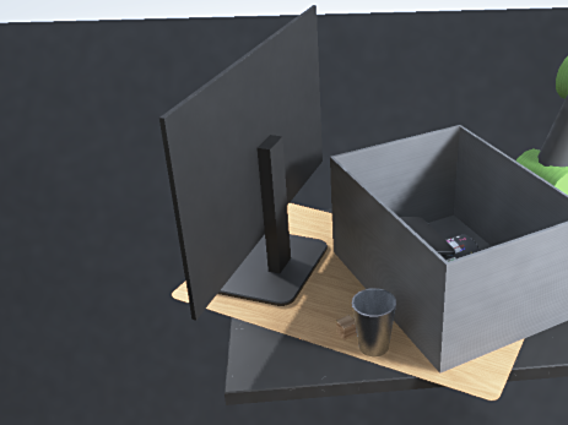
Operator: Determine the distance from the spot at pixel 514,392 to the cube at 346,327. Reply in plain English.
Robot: The 3D distance between the spot at pixel 514,392 and the cube at 346,327 comes to 118 cm.
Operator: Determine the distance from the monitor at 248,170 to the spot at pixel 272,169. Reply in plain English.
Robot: The 3D distance between the monitor at 248,170 and the spot at pixel 272,169 comes to 5 cm.
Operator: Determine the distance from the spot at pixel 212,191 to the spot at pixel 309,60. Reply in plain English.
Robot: The 3D distance between the spot at pixel 212,191 and the spot at pixel 309,60 comes to 43 cm.
